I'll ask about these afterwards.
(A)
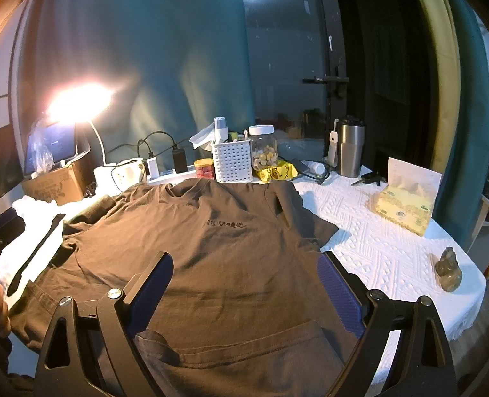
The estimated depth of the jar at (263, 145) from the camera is 48.3 cm.
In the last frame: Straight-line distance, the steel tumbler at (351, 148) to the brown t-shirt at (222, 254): 42.0 cm.
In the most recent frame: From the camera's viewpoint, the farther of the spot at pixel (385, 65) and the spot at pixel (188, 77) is the spot at pixel (385, 65).
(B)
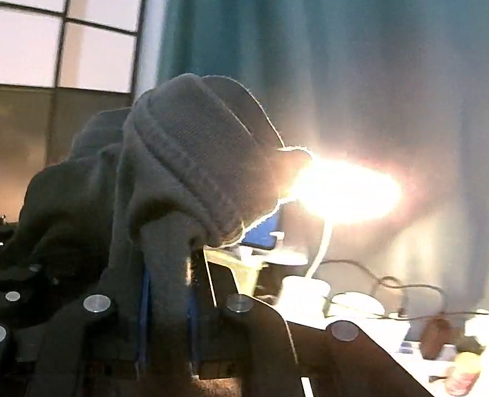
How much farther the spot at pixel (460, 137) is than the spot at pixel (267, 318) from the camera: 35.2 cm.
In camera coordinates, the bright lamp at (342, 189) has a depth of 48.5 cm.
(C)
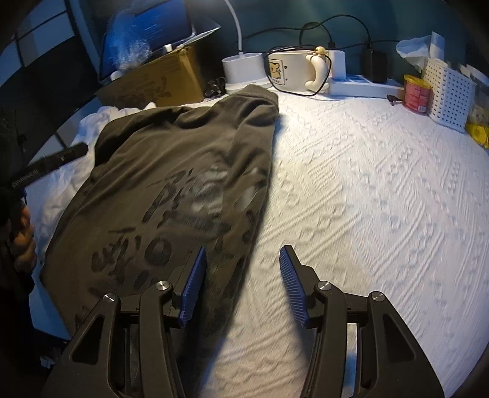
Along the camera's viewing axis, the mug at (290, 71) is 27.5 cm out.
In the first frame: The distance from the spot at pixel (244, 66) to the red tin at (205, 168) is 28.6 cm.
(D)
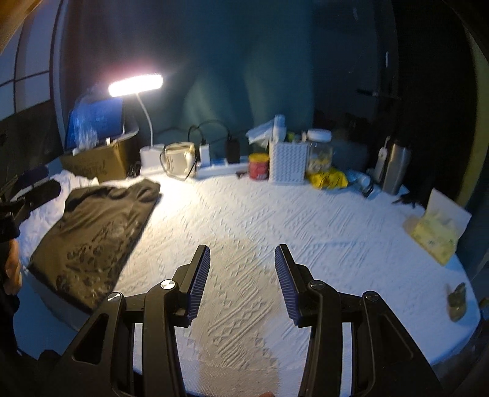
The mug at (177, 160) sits 53.2 cm from the camera.
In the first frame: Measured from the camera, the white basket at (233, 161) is 49.2 cm away.
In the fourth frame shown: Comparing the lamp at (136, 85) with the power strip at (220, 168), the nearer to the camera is the lamp.
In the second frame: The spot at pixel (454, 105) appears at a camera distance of 42.7 cm.
